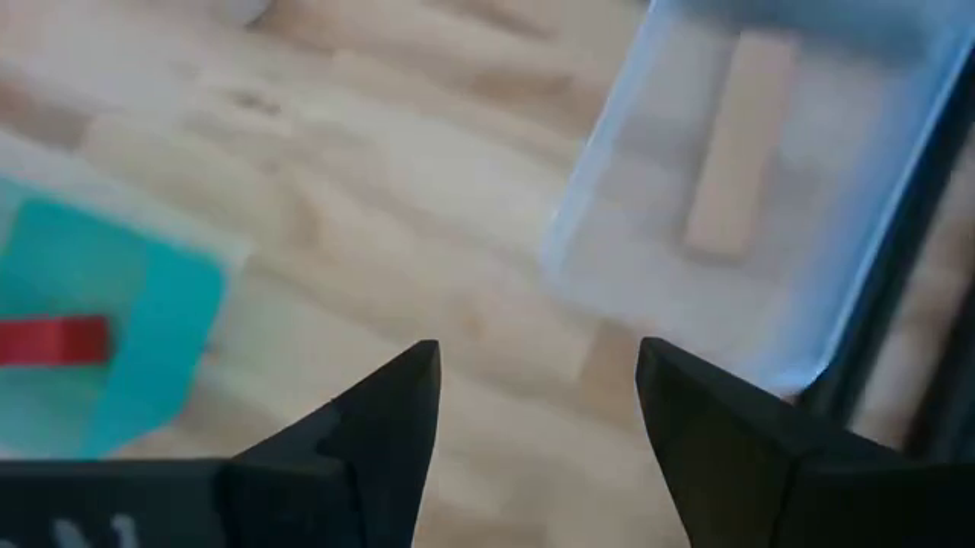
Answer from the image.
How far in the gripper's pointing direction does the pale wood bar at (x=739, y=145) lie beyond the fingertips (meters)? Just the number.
0.184
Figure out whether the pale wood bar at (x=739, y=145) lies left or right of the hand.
right
